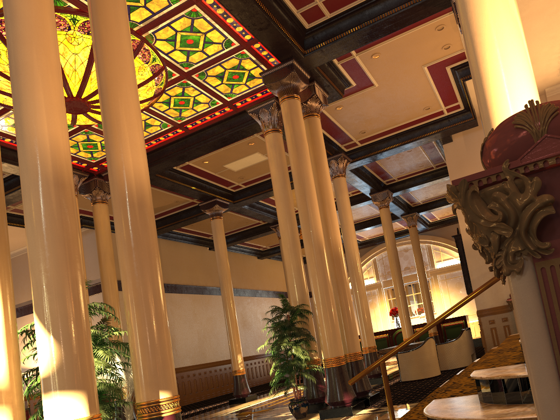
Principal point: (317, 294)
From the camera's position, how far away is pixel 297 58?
7904 mm

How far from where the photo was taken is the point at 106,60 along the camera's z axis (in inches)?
169

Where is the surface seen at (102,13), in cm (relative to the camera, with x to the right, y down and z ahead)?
(-201, -258, 436)

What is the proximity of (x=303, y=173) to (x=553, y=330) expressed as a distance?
7131mm

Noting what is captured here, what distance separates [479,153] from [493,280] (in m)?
8.70

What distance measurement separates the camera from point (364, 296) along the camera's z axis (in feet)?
39.1

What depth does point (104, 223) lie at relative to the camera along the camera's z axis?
36.3 feet

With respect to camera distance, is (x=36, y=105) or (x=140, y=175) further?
(x=140, y=175)

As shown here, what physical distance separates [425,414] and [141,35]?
7157 mm

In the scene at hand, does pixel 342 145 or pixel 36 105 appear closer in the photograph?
pixel 36 105

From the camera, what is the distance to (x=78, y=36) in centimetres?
658

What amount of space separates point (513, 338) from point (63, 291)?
200 inches

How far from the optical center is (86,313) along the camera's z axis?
348cm

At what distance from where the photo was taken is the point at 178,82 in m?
8.36

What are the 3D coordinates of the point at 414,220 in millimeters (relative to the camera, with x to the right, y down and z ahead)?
(3980, -3082, 19646)

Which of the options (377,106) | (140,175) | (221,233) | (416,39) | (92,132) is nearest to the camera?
(140,175)

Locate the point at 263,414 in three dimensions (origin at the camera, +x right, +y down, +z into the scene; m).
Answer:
(-1.05, 2.41, 9.60)

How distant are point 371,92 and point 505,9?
7557 mm

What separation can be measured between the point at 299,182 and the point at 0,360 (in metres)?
5.30

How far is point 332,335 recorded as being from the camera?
7.60 meters

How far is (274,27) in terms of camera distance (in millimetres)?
7062

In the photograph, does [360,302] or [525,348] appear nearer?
[525,348]

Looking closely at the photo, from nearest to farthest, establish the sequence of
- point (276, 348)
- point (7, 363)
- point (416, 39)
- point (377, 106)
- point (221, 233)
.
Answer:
point (7, 363) → point (276, 348) → point (416, 39) → point (377, 106) → point (221, 233)
